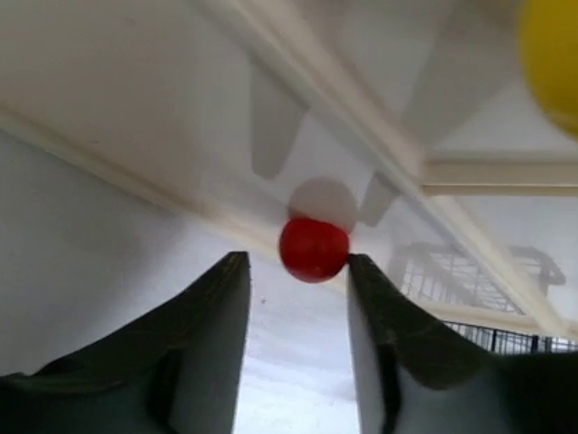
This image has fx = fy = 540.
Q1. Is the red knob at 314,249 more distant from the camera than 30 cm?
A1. no

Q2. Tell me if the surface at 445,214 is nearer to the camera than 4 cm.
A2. no

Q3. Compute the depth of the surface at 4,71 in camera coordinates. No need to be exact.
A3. Approximately 9 cm.

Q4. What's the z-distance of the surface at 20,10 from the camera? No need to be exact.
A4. It's 7 cm away.

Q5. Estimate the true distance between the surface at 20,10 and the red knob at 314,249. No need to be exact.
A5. About 9 cm, straight-line.

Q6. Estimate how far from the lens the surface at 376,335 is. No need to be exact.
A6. The camera is 9 cm from the surface at 376,335.

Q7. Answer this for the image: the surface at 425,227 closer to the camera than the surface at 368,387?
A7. no

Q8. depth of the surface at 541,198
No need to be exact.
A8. It's 9 cm away.

